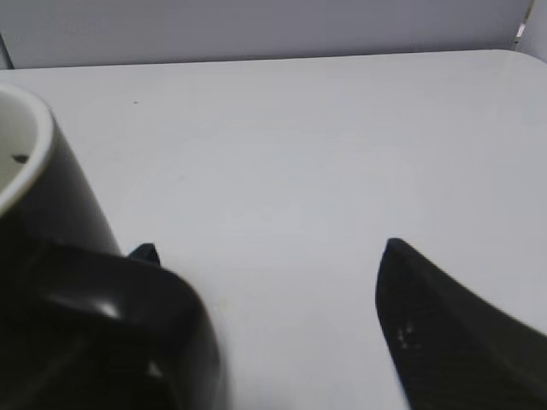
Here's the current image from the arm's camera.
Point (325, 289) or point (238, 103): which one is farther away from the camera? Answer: Point (238, 103).
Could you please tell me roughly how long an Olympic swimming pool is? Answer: 50 metres
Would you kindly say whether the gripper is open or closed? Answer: It is open.
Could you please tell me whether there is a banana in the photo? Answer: No, there is no banana in the photo.
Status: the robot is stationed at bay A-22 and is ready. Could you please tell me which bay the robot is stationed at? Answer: The robot is stationed at bay A-22.
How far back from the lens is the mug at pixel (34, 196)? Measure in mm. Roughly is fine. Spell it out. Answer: Seventy-five millimetres.
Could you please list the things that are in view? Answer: There is a white tabletop, a pale rounded object with a raised rim at the left, and two dark gripper fingers.
